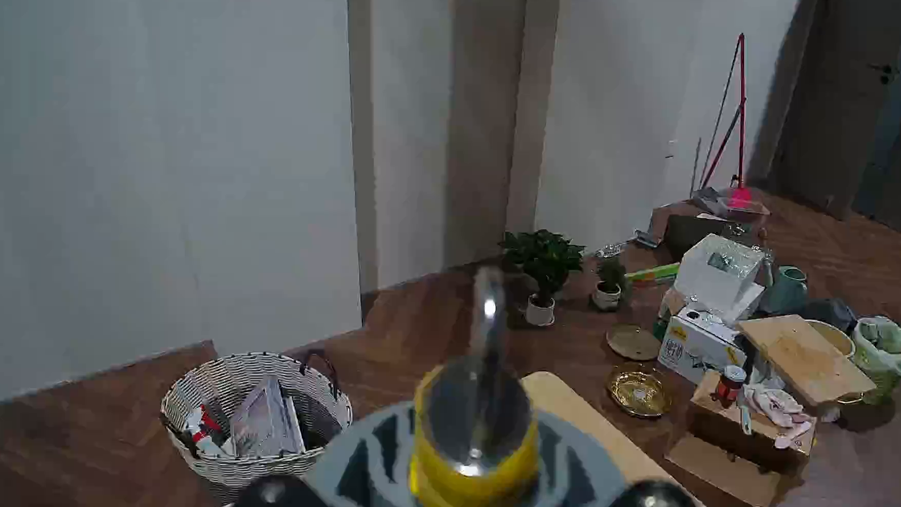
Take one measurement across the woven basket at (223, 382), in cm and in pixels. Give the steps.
True size ≈ 35.9 cm
Edge pixels: (170, 438), (345, 395)
Size in the image = √((345 - 170)² + (438 - 395)²) = 180 px
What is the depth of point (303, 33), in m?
1.267
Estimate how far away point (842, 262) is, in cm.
248.9
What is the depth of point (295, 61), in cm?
128.8
